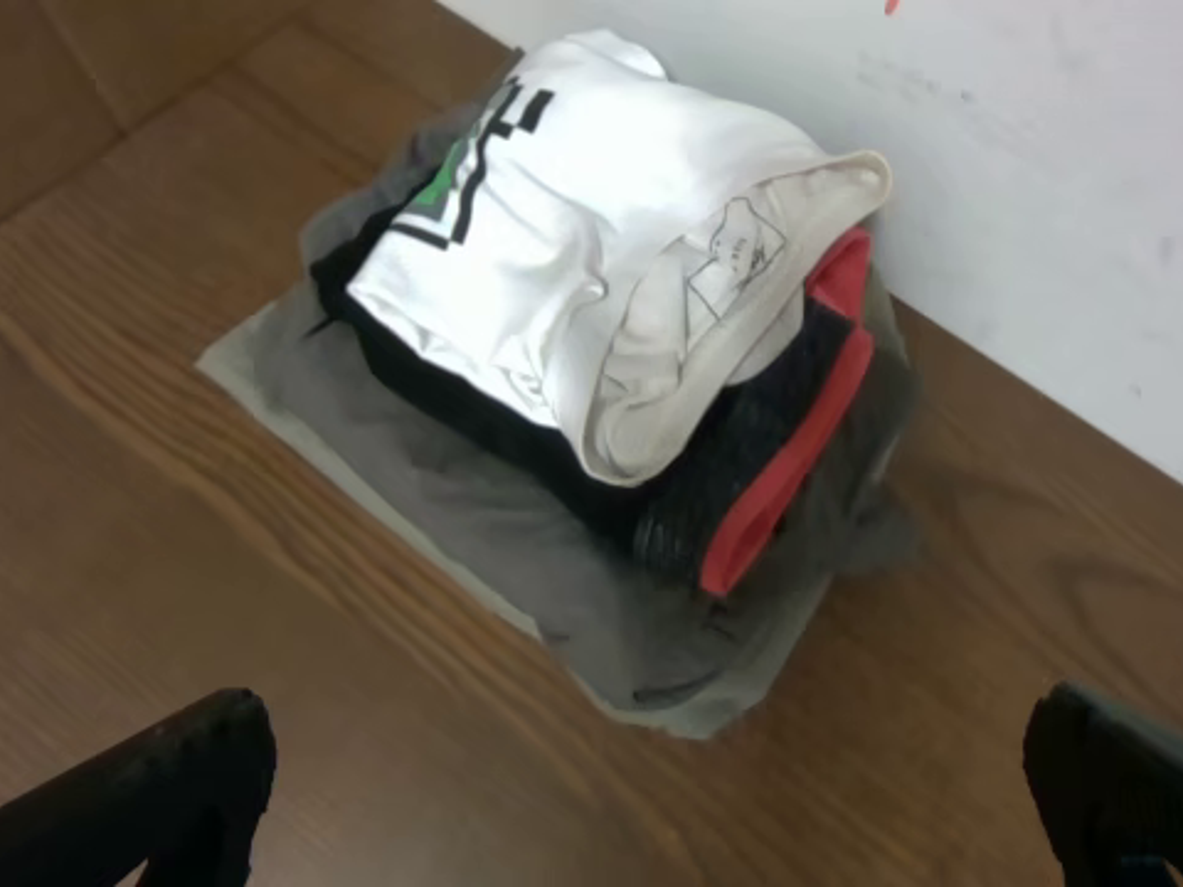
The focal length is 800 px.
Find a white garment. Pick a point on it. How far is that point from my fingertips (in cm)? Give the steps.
Where the fingertips would meet: at (646, 728), depth ≈ 9.5 cm
White garment: at (585, 272), depth ≈ 35.6 cm
Forward = object depth − fingertip depth = 35.6 − 9.5 = 26.1 cm
Right of the fingertips ≈ -3.0 cm
Down from the fingertips ≈ -11.0 cm
Straight-line distance = √(forward² + right² + down²) = √(26.1² + (-3.0)² + (-11.0)²) = 28.5 cm
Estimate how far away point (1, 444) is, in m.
0.404
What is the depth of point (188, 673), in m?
0.377
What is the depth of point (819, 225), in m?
0.362
